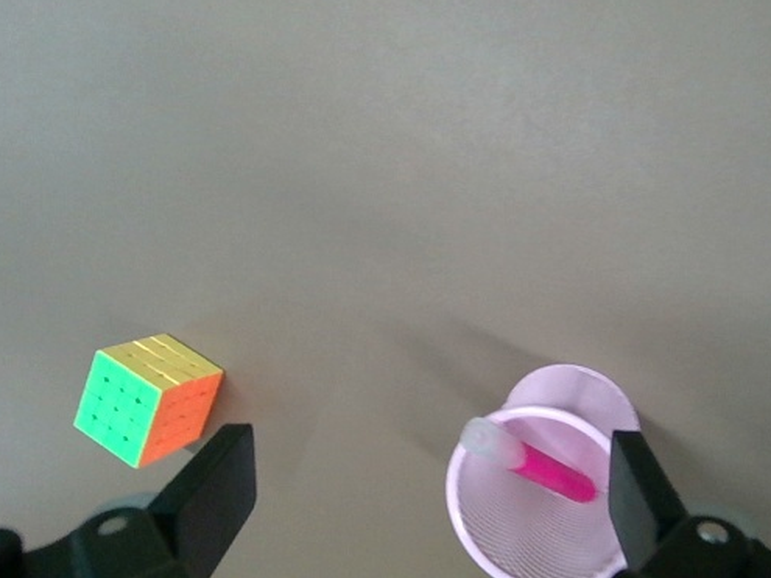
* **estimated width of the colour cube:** 86 mm.
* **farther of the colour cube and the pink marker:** The colour cube.
